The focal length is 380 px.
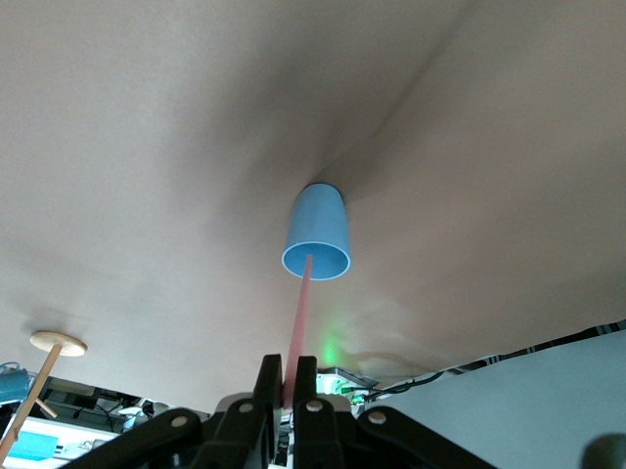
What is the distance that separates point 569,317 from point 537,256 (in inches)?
8.93

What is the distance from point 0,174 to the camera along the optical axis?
1.668 ft

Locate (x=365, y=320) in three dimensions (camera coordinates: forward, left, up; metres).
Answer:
(0.764, -0.101, -0.172)

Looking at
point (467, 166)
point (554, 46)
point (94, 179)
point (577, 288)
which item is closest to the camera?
point (554, 46)

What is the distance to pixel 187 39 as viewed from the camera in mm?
353

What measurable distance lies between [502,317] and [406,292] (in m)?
0.21

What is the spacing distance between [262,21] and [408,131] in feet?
0.61

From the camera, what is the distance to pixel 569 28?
1.059 feet

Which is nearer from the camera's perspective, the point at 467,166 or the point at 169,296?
the point at 467,166

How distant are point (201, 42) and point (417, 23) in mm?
199

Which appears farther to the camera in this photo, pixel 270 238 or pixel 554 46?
pixel 270 238

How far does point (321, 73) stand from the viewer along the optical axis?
370 millimetres

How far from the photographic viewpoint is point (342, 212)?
0.46m

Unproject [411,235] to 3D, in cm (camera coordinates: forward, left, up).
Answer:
(54.9, -13.9, 0.0)

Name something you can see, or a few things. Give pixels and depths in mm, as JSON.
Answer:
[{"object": "chopstick", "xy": [301, 313], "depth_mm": 233}, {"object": "cup", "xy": [318, 230], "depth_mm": 406}]

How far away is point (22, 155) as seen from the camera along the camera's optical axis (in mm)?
479

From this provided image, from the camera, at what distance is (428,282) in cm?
64.2

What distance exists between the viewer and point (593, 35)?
0.33m
